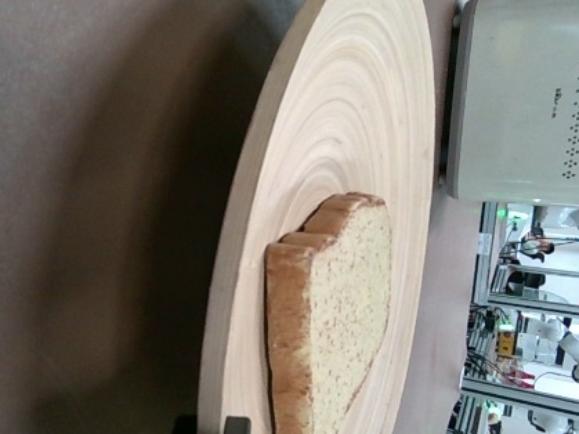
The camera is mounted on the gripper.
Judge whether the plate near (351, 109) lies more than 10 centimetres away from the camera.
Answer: yep
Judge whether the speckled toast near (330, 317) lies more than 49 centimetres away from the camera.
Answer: nope
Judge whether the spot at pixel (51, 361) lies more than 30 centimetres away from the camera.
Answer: nope
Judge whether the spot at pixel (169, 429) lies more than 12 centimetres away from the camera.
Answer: yep
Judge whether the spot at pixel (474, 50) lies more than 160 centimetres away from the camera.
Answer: nope
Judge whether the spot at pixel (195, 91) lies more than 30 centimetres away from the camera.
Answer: nope
